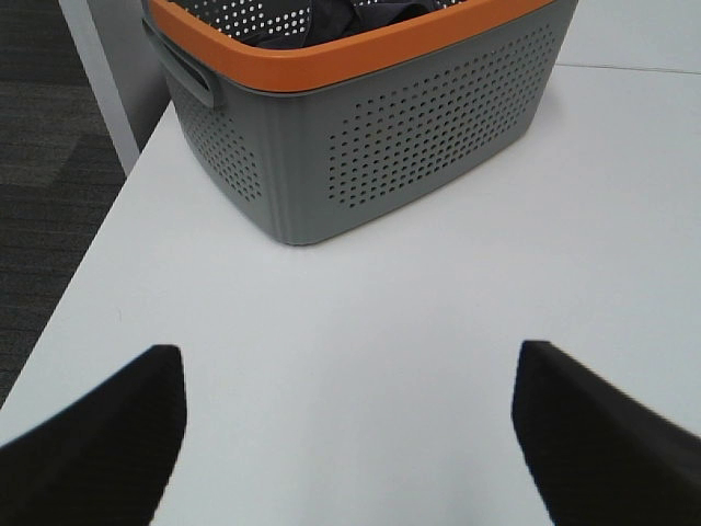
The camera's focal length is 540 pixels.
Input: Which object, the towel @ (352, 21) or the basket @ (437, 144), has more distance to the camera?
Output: Looks like the towel.
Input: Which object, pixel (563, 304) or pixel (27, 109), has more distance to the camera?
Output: Looks like pixel (27, 109).
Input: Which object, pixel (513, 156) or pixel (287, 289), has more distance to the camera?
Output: Looks like pixel (513, 156).
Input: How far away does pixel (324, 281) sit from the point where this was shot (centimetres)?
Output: Depth: 45.5 centimeters.
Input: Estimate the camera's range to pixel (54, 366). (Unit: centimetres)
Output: 39.8 centimeters or so.
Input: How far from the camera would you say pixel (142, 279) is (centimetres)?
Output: 45.3 centimeters from the camera.
